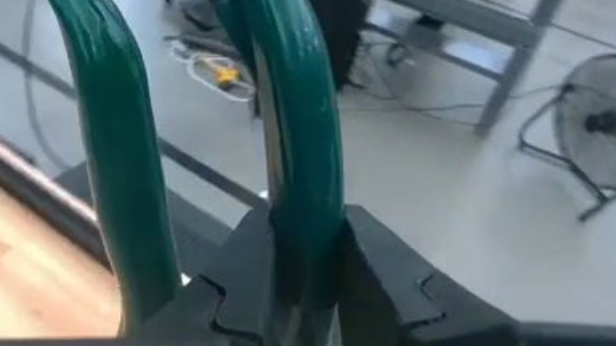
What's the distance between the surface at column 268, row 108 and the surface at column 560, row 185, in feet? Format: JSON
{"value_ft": 8.4}
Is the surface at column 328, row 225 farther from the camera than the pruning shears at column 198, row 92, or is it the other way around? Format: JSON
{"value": "pruning shears at column 198, row 92"}
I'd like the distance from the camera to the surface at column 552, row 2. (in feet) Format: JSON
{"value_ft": 7.3}
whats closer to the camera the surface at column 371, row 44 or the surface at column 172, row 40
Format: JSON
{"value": "surface at column 172, row 40"}
